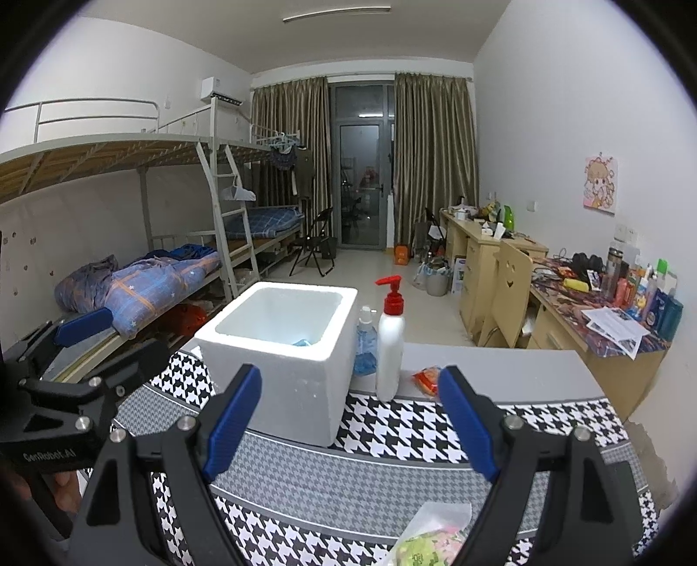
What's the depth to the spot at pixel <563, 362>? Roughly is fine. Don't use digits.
forty-four centimetres
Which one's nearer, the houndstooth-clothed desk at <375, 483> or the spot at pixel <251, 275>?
the houndstooth-clothed desk at <375, 483>
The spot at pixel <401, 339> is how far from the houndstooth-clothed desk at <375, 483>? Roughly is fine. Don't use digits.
twenty centimetres
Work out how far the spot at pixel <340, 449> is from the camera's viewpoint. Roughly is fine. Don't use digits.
thirty-two centimetres
